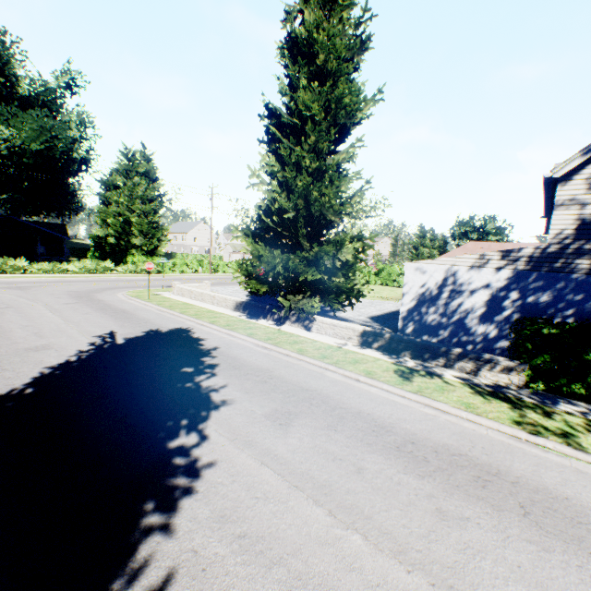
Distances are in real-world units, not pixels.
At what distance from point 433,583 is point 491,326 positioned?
11.0 m

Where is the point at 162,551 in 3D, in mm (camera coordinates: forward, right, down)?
(3418, -1543, 2964)

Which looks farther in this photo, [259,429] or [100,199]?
[100,199]

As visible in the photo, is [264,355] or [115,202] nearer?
[264,355]

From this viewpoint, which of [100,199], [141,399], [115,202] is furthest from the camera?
[100,199]

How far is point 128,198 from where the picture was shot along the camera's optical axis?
46.9 metres

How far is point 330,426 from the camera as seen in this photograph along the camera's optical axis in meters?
6.20

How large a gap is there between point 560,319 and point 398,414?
8244 mm

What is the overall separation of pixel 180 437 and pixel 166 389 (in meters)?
2.12

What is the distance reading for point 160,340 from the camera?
11.1 metres

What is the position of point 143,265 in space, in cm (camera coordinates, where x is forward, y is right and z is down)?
(3484, -1791, -354)

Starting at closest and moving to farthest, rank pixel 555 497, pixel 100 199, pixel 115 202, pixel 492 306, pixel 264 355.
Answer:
1. pixel 555 497
2. pixel 264 355
3. pixel 492 306
4. pixel 115 202
5. pixel 100 199

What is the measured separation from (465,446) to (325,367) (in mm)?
4349

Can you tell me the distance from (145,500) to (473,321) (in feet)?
41.8

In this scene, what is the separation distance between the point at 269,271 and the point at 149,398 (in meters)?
7.49

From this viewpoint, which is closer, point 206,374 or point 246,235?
point 206,374

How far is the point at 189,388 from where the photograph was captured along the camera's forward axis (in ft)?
24.4

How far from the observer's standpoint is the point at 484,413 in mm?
6992

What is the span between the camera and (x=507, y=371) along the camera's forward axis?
8.77 m

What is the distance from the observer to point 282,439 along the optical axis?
18.5 feet

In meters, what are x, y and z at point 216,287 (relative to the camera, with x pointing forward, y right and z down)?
(27.19, -7.26, -0.72)

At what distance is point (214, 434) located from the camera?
564 cm

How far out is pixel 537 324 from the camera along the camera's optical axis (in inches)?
329
